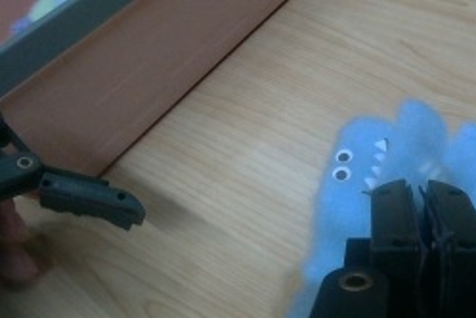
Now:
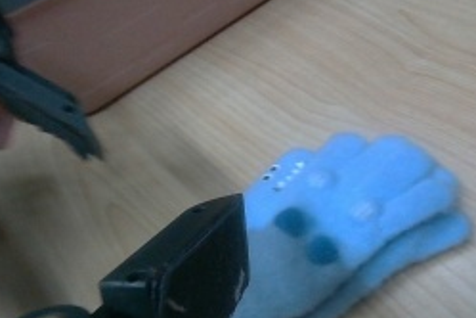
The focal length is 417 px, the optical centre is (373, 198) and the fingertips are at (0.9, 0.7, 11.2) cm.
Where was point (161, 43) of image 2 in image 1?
[149, 101]
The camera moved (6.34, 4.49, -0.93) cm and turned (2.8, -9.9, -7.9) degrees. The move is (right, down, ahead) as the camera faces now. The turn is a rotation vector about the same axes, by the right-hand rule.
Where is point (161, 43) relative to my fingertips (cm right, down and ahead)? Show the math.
Same point in image 1: (149, 101)
Lens distortion: small
Corrected for the turn = (149, 101) rotated by (-2.8, 9.9, 7.9) degrees = (249, 105)
Disparity in x = 249 - 161 = 88 px
Pixels from centre = 249 - 373 = -124 px
Depth = (focal length × move right - pixels from centre × move ahead) / disparity = (417 × 6.34 - (-124) × (-0.93)) / 88 = (2643.78 - 115.32) / 88 = 2528.46 / 88 = 28.7 cm
Right of the camera ≈ -14.8 cm
Down from the camera ≈ -10.8 cm
From the fingertips = (right, down, depth) - fingertips = (-14.8, -10.8, 28.7) - (0.9, 0.7, 11.2) = (-15.7, -11.5, 17.5) cm
Is that point where the fingertips would close? no
